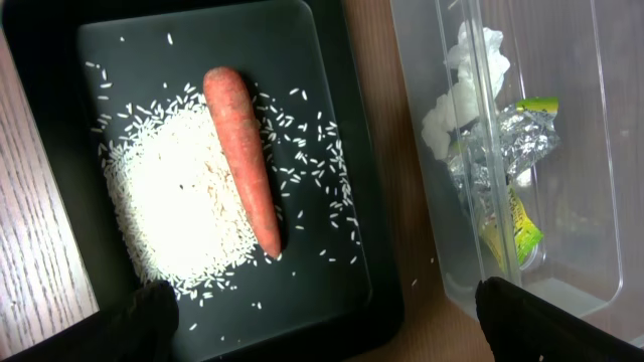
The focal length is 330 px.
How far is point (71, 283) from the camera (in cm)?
22.2
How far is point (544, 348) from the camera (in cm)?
6.8
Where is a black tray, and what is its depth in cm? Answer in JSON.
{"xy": [329, 316], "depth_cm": 26.7}
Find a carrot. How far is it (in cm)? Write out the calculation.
Position in the image: (224, 88)
Edge pixels: (217, 67), (279, 253)
Span in pixels = √((279 − 217)² + (253 − 67)²) = 196 px
Actual span ≈ 13.6 cm
Distance from the camera = focal length × actual span / span in pixels = 330 × 13.6 / 196 = 22.9 cm
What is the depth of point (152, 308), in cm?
8.5
